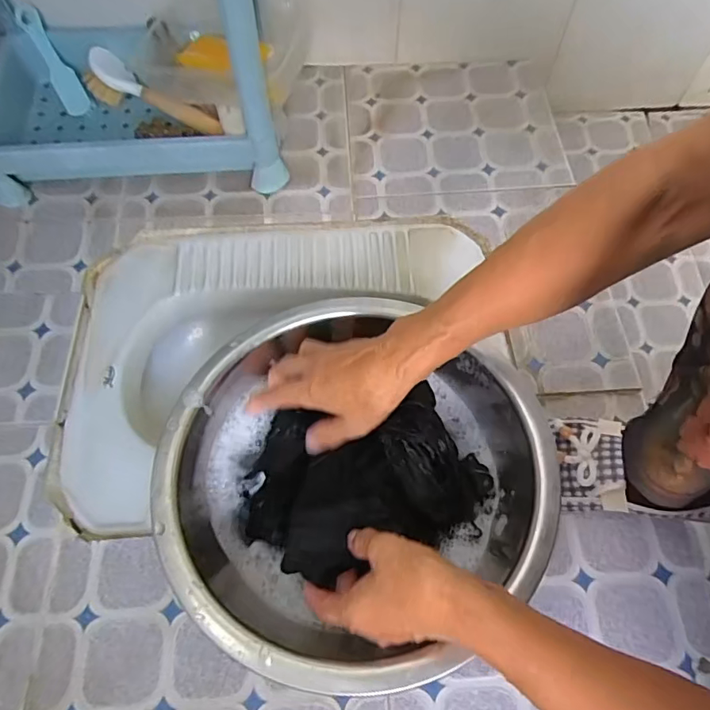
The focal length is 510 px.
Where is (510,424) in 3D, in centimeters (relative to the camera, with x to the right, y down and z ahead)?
(16.1, 7.2, 51.2)

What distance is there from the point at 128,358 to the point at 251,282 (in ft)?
0.554

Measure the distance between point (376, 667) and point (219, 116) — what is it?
2.186ft

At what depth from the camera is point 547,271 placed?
0.345 m

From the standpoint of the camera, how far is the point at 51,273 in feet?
2.095

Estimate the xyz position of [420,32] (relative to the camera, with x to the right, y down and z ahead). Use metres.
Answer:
(0.124, -0.598, 0.964)

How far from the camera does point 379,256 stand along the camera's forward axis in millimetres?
640

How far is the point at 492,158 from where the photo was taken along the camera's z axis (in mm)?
712

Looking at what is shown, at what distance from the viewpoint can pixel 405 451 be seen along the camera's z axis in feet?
1.411

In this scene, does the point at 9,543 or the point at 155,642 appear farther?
the point at 9,543

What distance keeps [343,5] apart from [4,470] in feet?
2.868

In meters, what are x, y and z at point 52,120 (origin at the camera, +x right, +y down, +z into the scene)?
(-0.431, -0.334, 0.760)

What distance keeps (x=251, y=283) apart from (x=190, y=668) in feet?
1.366

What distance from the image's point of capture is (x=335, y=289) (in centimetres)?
63.0

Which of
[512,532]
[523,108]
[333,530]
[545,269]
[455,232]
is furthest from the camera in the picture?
[523,108]

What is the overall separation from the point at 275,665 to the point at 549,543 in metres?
0.220

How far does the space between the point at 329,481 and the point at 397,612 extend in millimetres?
138

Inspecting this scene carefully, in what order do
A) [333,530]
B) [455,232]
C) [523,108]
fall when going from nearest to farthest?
1. [333,530]
2. [455,232]
3. [523,108]

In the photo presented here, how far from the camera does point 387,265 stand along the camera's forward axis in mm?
634

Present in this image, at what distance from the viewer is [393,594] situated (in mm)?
321

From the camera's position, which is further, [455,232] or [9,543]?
[455,232]

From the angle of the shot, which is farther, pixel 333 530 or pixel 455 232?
pixel 455 232

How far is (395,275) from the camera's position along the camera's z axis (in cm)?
62.8
